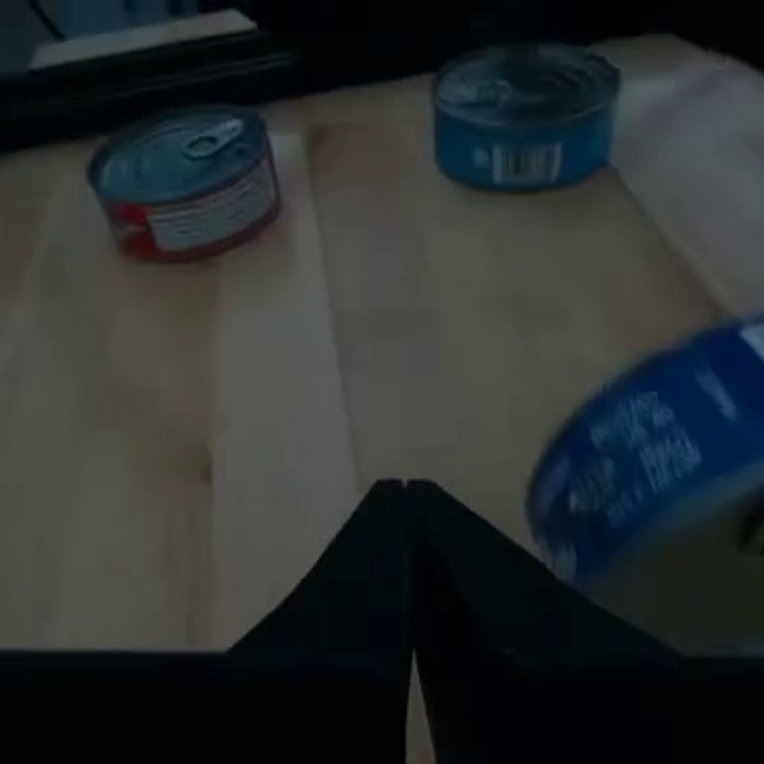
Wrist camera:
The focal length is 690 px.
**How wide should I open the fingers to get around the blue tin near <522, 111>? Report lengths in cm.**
Around 7.6 centimeters, I'd say.

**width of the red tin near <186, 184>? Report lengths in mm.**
Something like 76 millimeters.

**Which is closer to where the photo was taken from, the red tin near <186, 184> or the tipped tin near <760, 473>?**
Closer: the tipped tin

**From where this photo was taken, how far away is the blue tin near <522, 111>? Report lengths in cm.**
About 29.5 centimeters from the camera.

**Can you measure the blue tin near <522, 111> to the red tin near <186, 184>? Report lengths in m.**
Looks like 0.147 meters.

